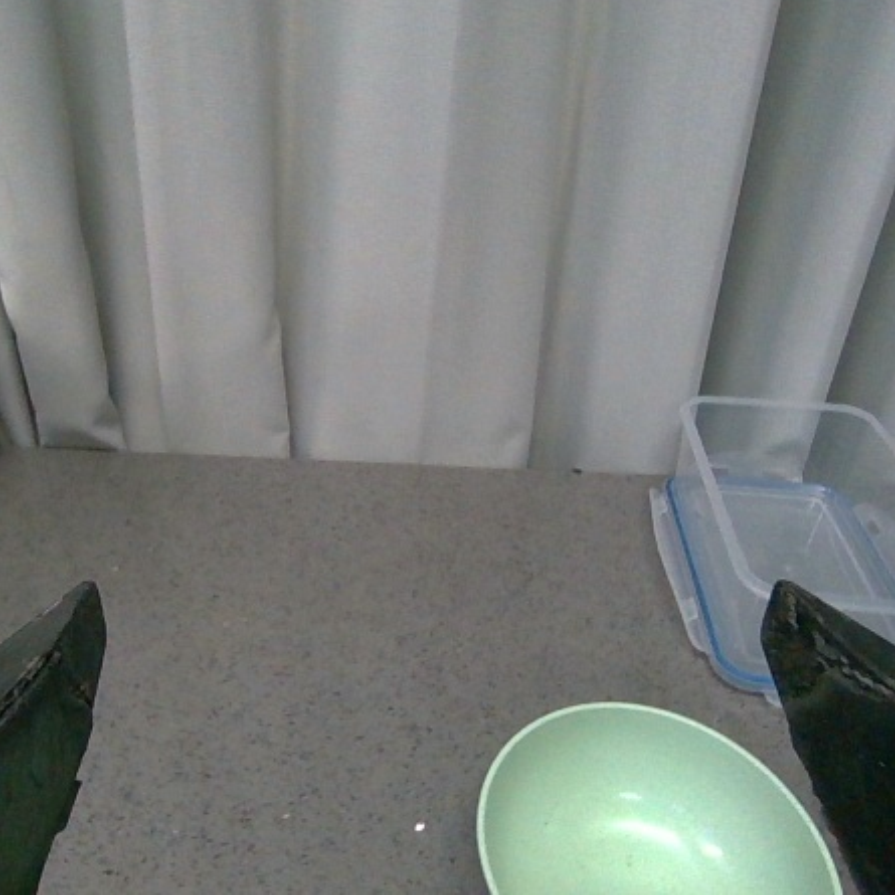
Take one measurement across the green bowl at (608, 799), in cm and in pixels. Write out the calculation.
Actual size ≈ 12.8 cm
Opposite edges: (481, 799), (795, 799)
Size in pixels = 795 - 481 = 314 px
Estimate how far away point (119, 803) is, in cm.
38.8
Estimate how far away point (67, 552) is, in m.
0.55
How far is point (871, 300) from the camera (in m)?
0.58
